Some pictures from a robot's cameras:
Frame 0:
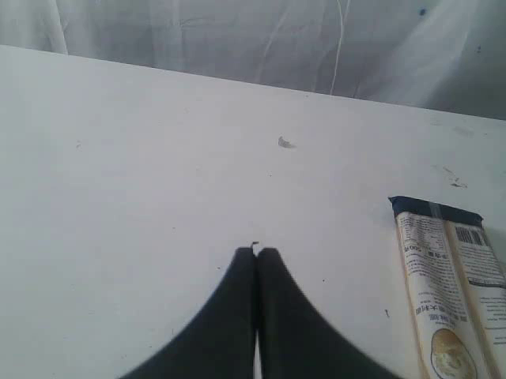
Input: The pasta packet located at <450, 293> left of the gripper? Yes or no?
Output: No.
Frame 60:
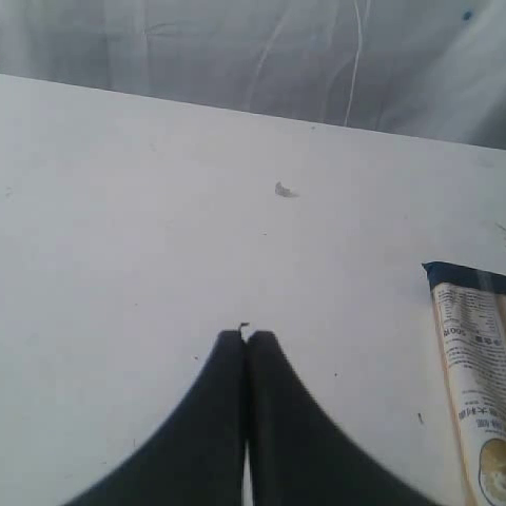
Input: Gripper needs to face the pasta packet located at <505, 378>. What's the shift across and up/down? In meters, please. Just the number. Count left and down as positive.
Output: (-0.165, 0.131)
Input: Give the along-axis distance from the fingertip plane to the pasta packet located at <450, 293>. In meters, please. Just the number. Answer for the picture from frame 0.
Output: 0.164
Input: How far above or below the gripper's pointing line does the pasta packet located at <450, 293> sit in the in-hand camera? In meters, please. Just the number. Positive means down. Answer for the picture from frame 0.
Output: 0.133
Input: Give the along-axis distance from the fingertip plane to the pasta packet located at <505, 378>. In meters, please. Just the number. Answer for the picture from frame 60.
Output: 0.174
